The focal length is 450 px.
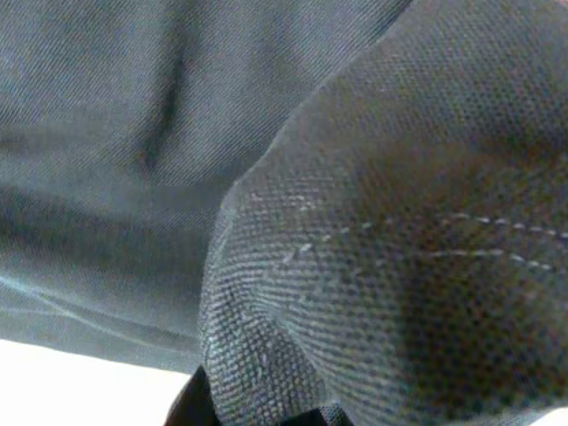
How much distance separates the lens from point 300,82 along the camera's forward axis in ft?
0.443

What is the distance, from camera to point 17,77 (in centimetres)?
13.3

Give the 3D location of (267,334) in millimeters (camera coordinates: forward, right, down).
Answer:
(72, -3, 20)

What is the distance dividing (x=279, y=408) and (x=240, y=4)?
11.0 centimetres

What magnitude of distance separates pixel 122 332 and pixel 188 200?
0.215ft

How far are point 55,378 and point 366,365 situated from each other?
0.596 feet

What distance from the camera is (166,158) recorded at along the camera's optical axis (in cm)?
14.4

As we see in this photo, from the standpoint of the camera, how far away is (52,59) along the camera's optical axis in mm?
131

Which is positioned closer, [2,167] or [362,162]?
[362,162]

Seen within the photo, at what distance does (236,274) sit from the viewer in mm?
75

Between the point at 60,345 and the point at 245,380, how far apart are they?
0.482 feet

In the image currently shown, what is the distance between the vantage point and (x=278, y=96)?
13.7 cm

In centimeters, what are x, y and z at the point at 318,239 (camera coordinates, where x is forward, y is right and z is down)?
(7.1, 0.5, 0.4)

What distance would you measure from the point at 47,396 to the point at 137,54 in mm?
166

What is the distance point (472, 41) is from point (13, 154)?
0.140 metres

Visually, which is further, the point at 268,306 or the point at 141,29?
the point at 141,29

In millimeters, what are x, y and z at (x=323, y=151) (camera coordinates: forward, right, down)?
(82, 7, -11)

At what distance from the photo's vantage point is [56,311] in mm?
174

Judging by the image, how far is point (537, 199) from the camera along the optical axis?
77 mm

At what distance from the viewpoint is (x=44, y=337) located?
7.12 inches

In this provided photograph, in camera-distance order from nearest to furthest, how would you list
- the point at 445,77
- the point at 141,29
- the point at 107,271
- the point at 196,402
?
the point at 196,402 → the point at 445,77 → the point at 141,29 → the point at 107,271

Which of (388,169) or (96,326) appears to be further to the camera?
(96,326)

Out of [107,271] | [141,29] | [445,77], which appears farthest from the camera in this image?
[107,271]
